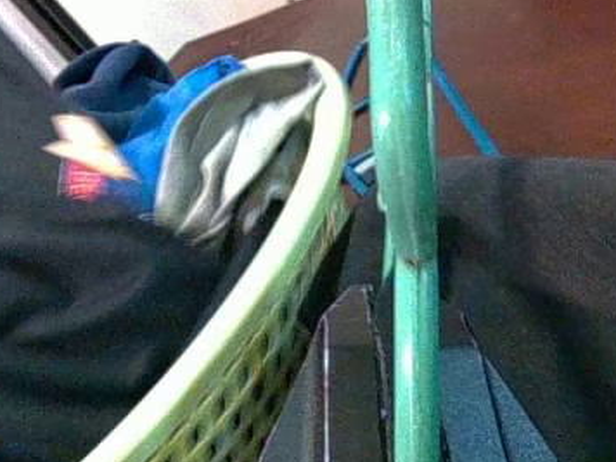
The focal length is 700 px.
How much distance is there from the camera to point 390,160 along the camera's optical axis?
0.067 metres

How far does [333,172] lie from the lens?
17.5 centimetres

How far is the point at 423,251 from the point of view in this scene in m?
0.070

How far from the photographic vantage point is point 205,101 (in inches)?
8.88

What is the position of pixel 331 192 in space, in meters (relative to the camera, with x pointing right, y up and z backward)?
(0.006, 0.009, -0.173)

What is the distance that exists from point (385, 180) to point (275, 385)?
0.388 feet

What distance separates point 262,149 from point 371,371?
0.145 meters

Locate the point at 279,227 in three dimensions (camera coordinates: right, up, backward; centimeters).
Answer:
(-0.7, 0.1, -16.8)

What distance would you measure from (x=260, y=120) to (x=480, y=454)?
0.168 metres

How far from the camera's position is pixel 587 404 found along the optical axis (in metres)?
0.118

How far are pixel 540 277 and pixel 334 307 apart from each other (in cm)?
5.8

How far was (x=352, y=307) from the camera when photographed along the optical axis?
9.3cm

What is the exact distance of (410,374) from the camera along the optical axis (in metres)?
0.071

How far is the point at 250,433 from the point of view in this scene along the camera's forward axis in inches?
7.02

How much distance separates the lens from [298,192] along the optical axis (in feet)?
0.568

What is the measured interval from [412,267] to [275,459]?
25mm

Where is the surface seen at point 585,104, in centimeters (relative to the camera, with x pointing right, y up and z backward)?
(11.6, 5.3, -28.7)
